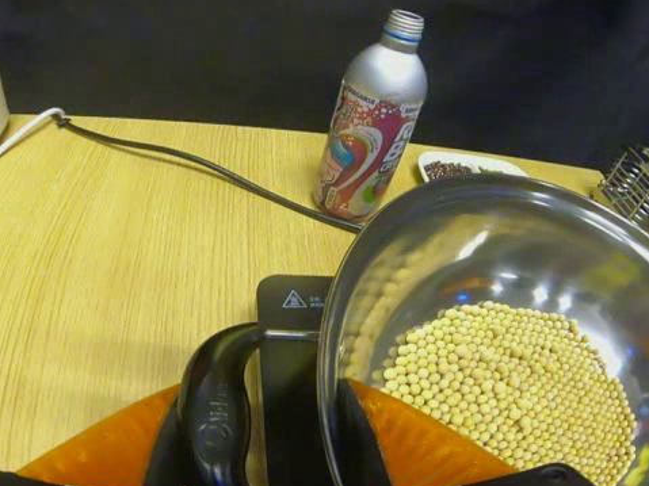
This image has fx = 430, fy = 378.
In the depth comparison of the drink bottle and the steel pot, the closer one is the steel pot.
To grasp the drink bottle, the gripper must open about 5.6cm.
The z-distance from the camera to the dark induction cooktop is 20.8cm.
